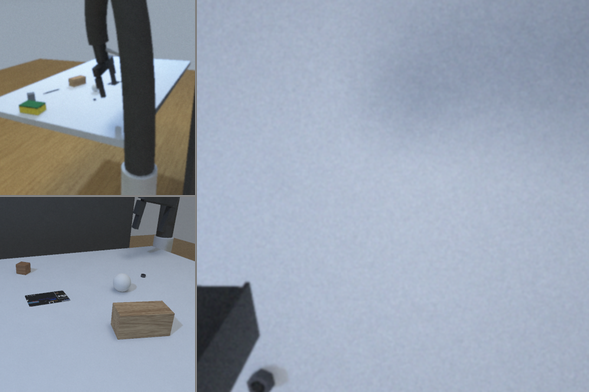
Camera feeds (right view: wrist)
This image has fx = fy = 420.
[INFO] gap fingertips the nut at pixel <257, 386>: 20cm.
